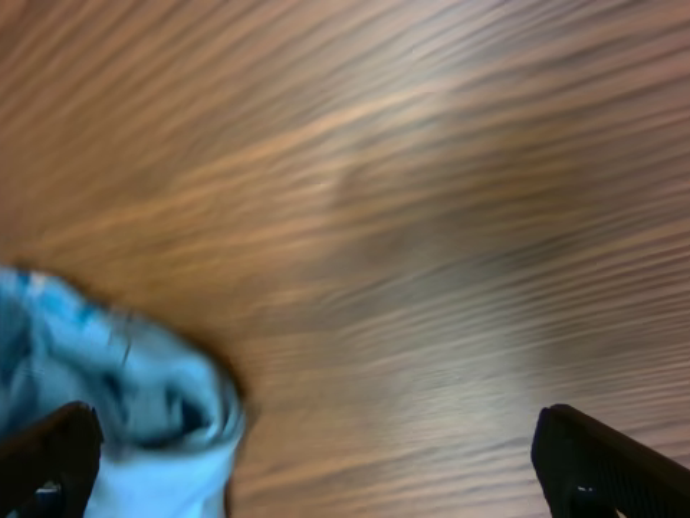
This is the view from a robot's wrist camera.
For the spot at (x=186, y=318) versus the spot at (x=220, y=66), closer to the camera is the spot at (x=220, y=66).
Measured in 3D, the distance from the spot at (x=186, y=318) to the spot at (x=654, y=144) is 22 cm.
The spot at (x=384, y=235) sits 20 cm from the camera.
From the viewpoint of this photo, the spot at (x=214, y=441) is 23 cm away.
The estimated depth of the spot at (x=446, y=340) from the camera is 21 cm.
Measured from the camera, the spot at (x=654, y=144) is 17 cm away.
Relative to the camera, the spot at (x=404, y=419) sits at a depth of 23 cm.
